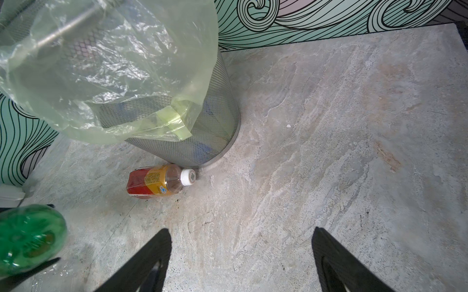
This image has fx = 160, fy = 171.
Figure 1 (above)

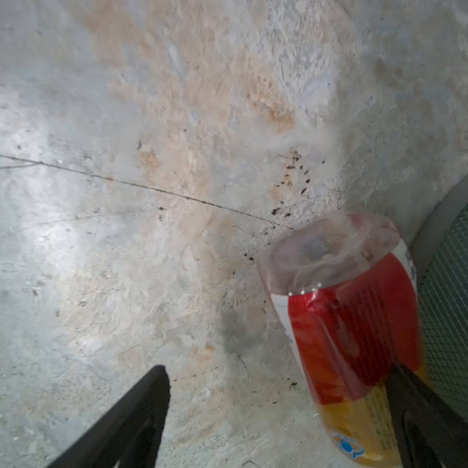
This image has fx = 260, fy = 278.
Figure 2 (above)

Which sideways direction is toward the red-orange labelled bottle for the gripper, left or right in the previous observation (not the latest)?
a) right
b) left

b

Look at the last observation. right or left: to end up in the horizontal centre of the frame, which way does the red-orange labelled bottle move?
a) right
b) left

b

